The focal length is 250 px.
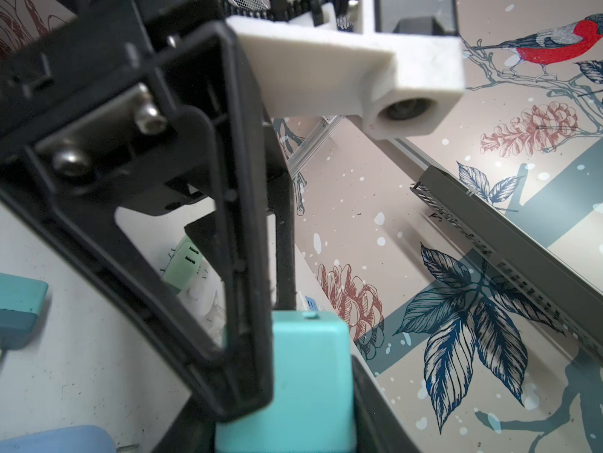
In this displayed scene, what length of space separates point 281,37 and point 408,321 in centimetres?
69.1

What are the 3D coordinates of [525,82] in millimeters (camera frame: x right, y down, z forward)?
(529, -322, 634)

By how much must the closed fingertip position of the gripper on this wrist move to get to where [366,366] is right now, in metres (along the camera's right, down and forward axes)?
(0.157, 0.259, 0.519)

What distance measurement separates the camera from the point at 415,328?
0.635 meters

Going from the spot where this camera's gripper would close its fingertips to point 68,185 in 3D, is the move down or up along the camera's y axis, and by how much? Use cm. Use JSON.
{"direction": "up", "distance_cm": 5.8}

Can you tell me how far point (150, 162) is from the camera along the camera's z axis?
0.060 meters

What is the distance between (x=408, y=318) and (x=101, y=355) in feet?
2.041

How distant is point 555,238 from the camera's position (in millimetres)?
547

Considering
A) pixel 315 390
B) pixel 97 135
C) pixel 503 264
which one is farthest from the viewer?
pixel 503 264

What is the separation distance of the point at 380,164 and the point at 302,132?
0.283m

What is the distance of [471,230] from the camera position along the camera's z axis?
0.481 metres

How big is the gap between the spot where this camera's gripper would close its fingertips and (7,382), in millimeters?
228

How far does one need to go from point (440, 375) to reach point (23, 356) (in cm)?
69.4

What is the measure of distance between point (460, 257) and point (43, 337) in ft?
2.380

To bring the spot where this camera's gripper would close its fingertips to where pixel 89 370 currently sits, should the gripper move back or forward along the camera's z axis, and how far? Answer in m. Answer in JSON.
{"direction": "forward", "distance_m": 0.118}

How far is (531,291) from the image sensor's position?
1.393ft

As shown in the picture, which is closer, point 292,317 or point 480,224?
point 292,317

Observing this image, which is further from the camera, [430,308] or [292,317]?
[430,308]

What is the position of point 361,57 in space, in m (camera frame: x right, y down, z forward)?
(0.018, -0.049, 0.079)

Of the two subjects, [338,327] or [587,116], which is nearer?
[338,327]

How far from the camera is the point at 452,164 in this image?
675 mm

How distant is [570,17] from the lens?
61.5 cm

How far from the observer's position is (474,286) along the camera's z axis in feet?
1.959

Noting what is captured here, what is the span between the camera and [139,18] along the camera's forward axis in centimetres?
5.6

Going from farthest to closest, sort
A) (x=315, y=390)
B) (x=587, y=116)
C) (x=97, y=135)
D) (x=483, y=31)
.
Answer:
(x=483, y=31) > (x=587, y=116) > (x=315, y=390) > (x=97, y=135)

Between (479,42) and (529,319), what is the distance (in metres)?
0.656

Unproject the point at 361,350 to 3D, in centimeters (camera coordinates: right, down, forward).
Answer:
(15.3, 30.3, 67.8)
